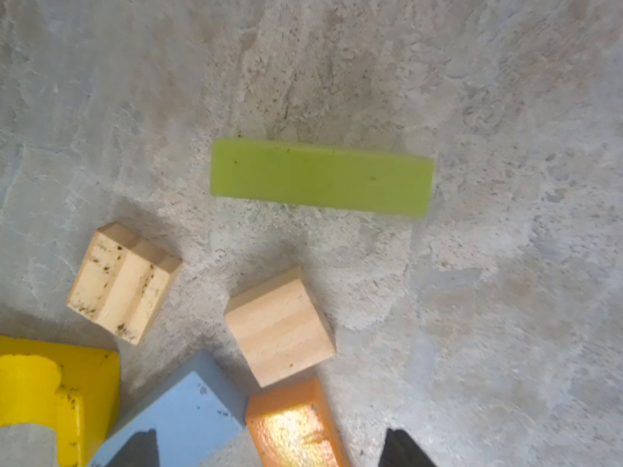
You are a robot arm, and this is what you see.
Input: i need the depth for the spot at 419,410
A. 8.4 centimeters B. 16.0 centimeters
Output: B
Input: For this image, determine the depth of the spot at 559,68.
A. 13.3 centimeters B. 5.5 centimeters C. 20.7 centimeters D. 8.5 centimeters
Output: A
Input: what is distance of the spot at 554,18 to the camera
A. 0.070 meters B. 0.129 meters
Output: B
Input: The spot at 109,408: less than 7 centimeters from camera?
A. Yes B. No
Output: B
